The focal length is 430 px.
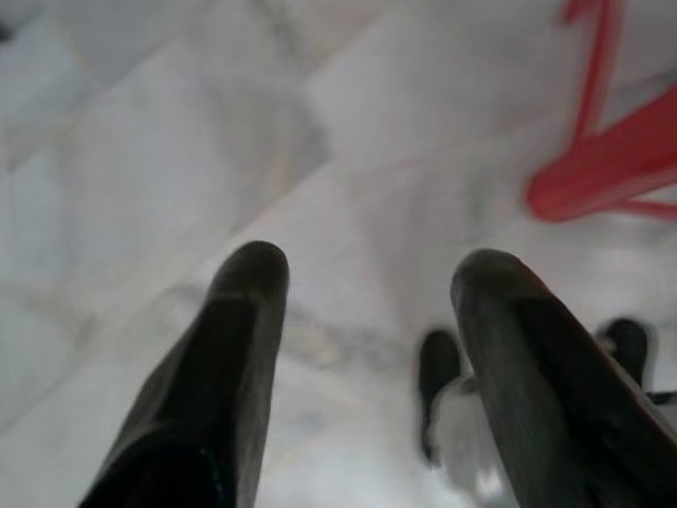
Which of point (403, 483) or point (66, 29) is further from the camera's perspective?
point (66, 29)

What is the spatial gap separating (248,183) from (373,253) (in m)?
0.24

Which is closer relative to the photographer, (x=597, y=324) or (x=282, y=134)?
(x=597, y=324)

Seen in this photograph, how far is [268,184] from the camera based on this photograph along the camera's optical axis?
0.68m

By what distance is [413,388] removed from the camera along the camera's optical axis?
24.78 inches

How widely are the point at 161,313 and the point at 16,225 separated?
0.38 m

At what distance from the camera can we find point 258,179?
27.11 inches

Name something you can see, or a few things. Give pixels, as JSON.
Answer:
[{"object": "red stool", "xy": [607, 159]}]

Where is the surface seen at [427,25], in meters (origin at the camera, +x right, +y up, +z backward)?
(0.160, 0.413, -0.765)

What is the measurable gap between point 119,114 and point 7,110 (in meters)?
0.23

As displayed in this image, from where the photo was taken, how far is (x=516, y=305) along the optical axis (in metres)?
0.07

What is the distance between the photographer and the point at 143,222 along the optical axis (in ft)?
2.51

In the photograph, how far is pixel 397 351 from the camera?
0.64 meters

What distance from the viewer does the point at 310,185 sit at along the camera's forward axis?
2.179 ft

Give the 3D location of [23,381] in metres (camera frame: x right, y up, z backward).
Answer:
(-0.570, -0.230, -0.766)

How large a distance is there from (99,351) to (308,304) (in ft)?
1.26

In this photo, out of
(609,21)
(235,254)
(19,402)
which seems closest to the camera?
(235,254)

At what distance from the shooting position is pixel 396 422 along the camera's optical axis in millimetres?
630
